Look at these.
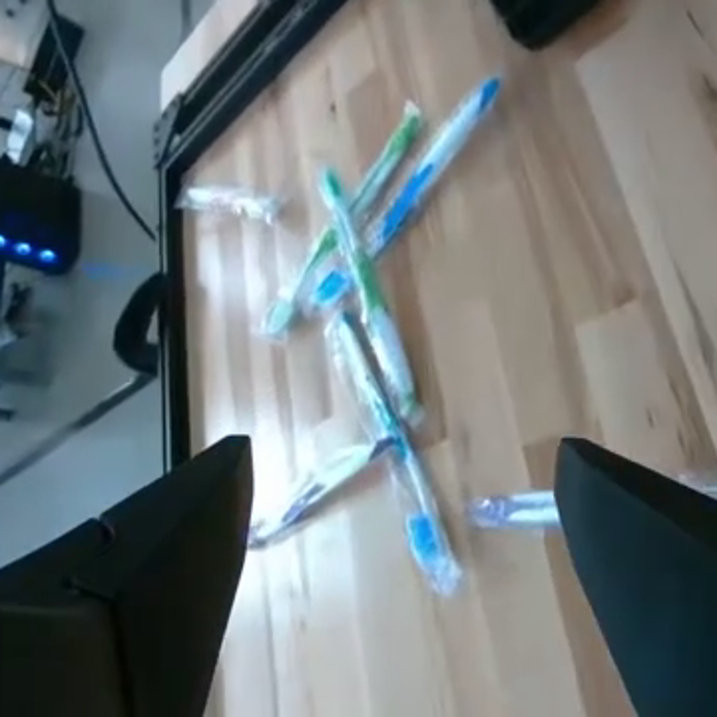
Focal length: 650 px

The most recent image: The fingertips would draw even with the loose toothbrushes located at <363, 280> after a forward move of 0.318 m.
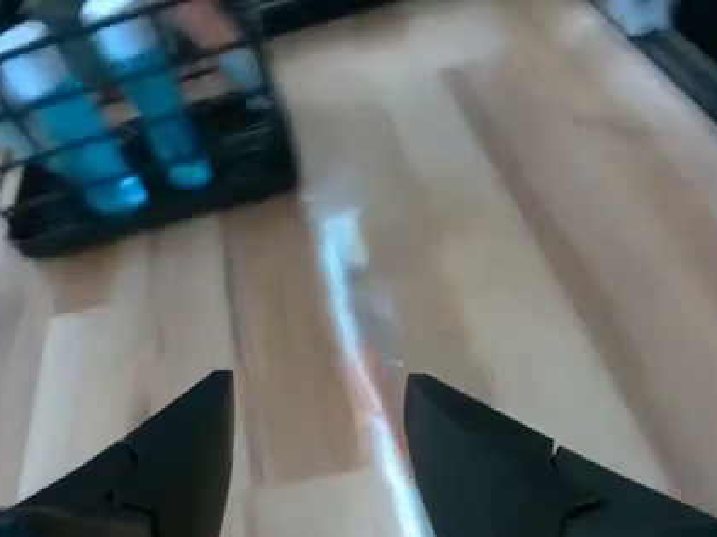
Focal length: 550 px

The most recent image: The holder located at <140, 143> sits 0.194 m from the gripper's fingertips.
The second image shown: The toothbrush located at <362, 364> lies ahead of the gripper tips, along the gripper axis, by 0.094 m.
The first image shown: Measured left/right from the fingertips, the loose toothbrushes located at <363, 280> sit 0.007 m left.
